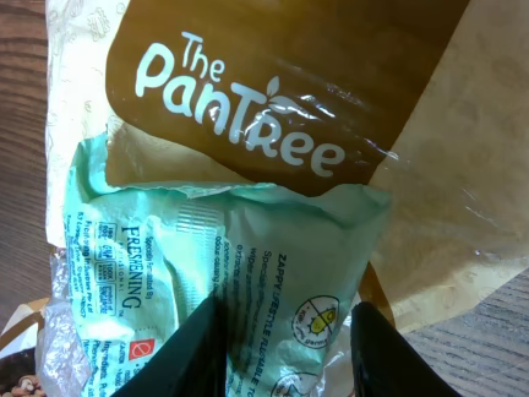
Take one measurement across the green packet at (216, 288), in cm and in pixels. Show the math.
Physical span ≈ 6.5 cm
Edge pixels: (69, 260), (345, 314)
Span in pixels = √((345 − 69)² + (314 − 260)²) = 281 px
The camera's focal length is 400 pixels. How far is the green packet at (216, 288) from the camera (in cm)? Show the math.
Distance = focal length × physical span / span in pixels = 400 × 6.5 / 281 = 9.3 cm
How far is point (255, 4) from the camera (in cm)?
8.7
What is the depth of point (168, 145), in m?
0.10
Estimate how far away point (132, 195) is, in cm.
8.8
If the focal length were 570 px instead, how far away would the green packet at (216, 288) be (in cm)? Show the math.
Distance = focal length × physical span / span in pixels = 570 × 6.5 / 281 = 13.2 cm
